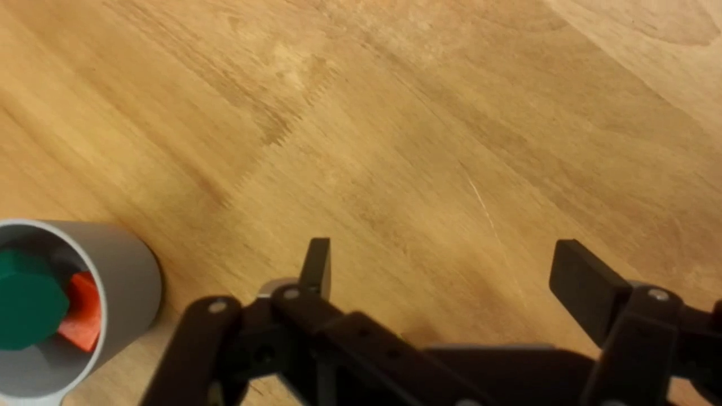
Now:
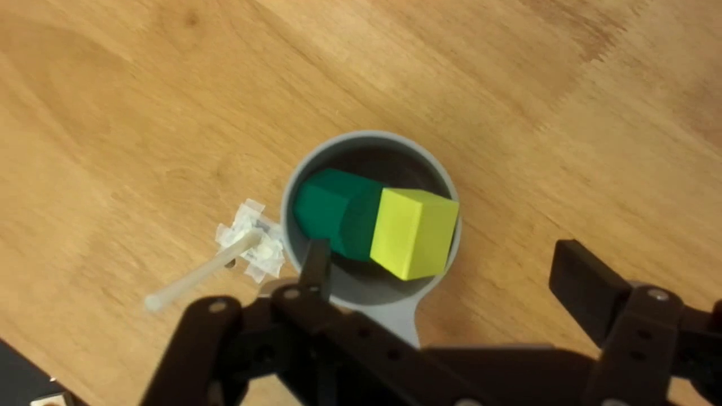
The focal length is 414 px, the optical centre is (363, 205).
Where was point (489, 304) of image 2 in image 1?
hidden
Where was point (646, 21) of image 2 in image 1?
[318, 112]
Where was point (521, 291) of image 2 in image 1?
hidden
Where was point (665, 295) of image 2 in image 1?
on the gripper
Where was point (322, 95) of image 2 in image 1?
[27, 155]
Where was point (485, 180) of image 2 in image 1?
[174, 251]
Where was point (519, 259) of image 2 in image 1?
hidden
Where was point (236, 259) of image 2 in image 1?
out of view
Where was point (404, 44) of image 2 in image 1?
[103, 113]
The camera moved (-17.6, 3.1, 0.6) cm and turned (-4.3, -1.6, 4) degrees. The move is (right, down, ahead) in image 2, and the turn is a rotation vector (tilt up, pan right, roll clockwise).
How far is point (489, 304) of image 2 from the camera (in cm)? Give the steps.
In image 1: hidden, so can't triangulate
Estimated depth ≈ 25.3 cm
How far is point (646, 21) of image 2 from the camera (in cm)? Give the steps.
In image 1: (318, 112)
Lens distortion: small
Corrected for the turn = (318, 112) rotated by (4.3, 1.6, -4) degrees = (321, 82)
Shift in x = 321 - 646 = -325 px
Pixels from centre = 321 - 363 = -42 px
Depth = (focal length × move right - pixels from centre × move ahead) / shift = (414 × (-17.6) - (-42) × 0.6) / (-325) = (-7286.4 - (-25.2)) / (-325) = -7261.2 / (-325) = 22.3 cm
